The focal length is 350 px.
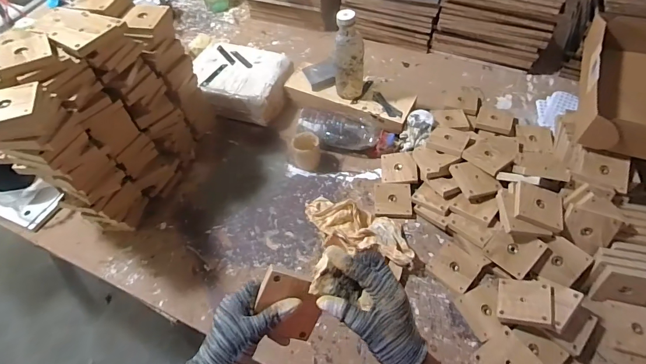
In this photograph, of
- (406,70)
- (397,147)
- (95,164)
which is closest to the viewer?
(95,164)

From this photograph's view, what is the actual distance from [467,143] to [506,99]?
0.851 ft

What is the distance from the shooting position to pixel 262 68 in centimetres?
94.4

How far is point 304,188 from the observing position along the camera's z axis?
0.846 metres

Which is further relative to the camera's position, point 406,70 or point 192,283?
point 406,70

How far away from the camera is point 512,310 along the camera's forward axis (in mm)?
622

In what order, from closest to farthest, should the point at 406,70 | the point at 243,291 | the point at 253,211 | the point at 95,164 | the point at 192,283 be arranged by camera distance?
1. the point at 243,291
2. the point at 95,164
3. the point at 192,283
4. the point at 253,211
5. the point at 406,70

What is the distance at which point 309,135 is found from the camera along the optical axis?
32.96 inches

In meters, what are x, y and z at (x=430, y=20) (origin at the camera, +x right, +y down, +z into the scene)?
(0.306, -0.460, 1.004)

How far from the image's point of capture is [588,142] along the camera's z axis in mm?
698

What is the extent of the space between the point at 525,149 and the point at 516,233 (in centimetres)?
28.8

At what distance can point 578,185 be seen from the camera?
0.673m

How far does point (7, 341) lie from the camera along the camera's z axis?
4.633 ft

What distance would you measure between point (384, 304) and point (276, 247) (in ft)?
1.313

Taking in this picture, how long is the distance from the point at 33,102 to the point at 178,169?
39.0 centimetres

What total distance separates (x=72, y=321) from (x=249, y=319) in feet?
5.204

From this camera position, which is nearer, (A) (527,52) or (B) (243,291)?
(B) (243,291)

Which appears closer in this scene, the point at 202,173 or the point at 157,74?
the point at 157,74

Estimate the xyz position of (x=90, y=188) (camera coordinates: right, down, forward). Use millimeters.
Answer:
(-422, 12, 642)

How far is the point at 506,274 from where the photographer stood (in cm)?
67.9

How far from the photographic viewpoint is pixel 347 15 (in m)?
0.748

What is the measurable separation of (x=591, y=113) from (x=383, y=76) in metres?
0.543

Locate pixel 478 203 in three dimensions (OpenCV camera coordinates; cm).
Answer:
(32.3, 4.4, 73.5)
